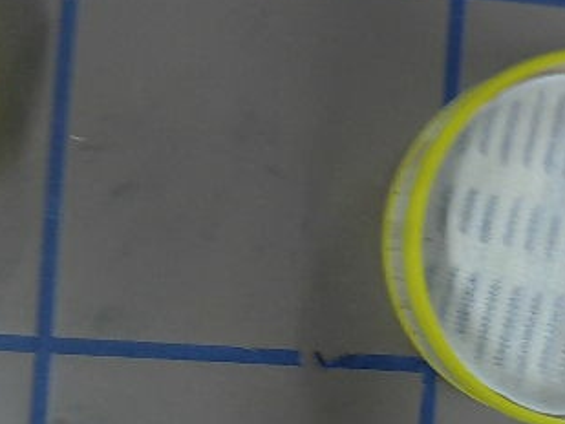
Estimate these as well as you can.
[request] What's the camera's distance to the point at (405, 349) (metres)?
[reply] 0.522 m.
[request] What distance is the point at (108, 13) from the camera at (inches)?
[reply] 20.5 in.
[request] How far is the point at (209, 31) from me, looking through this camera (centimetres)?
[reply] 52.5 cm.
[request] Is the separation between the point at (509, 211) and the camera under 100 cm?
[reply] Yep.
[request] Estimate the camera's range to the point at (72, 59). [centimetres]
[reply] 51.8 cm.
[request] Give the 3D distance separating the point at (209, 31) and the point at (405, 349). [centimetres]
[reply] 22.9 cm.
